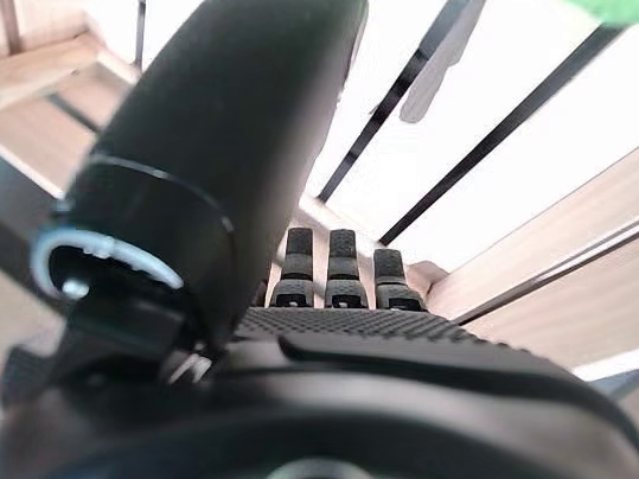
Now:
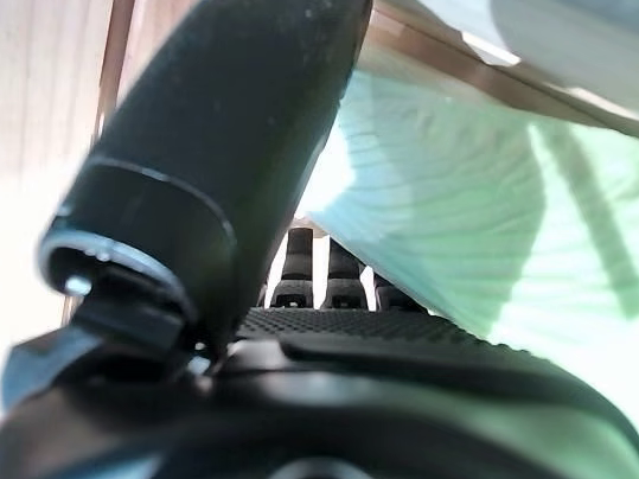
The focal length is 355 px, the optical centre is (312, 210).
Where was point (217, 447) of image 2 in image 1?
on the gripper
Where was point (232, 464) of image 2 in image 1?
on the gripper
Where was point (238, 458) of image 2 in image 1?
on the gripper
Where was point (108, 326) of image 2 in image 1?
on the gripper
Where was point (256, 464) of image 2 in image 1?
on the gripper
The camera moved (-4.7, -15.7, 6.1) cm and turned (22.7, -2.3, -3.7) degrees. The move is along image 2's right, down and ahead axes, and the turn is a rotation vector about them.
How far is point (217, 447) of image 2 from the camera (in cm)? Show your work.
In image 1: it moves with the camera, so can't triangulate
Depth by eye ≈ 4.3 cm
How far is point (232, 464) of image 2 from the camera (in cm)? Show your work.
In image 1: it moves with the camera, so can't triangulate
Depth by eye ≈ 4.2 cm
